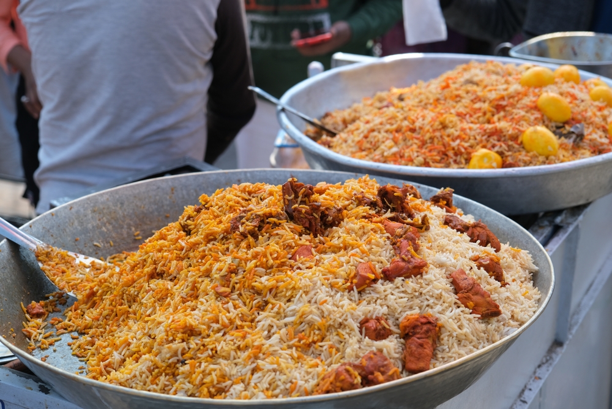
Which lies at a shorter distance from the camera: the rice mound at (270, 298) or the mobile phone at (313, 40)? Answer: Comparing how far the rice mound at (270, 298) and the mobile phone at (313, 40) are from the camera, the nearer is the rice mound.
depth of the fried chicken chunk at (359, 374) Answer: As far as I can tell, the fried chicken chunk at (359, 374) is 107 cm from the camera.
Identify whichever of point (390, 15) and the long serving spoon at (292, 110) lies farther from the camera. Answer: Looking at point (390, 15) and the long serving spoon at (292, 110), the one further back is point (390, 15).
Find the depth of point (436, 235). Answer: Relative to the camera, point (436, 235) sits at a depth of 121 cm.
